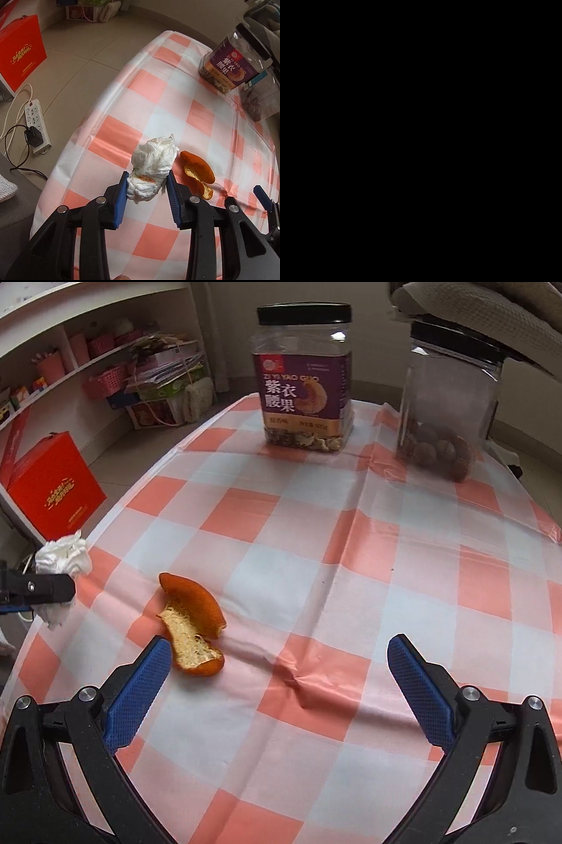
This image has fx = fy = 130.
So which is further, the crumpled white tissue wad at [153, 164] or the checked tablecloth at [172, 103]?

checked tablecloth

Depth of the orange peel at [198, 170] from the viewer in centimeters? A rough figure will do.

18

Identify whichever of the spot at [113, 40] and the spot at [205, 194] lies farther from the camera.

spot at [113, 40]

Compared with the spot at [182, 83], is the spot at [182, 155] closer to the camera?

yep

